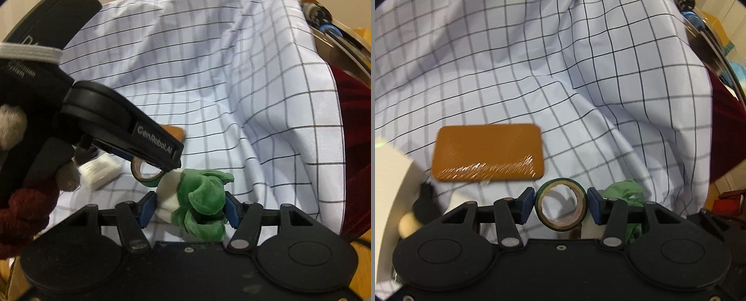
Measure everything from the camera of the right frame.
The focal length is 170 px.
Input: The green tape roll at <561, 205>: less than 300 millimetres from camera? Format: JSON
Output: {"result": true}
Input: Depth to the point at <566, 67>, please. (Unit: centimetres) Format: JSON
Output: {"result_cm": 30.7}
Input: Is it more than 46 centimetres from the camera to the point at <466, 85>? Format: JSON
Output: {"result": false}
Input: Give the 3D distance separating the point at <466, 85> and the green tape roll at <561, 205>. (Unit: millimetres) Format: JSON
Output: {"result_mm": 267}
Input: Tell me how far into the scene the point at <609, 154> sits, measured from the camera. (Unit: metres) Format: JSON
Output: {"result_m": 0.251}
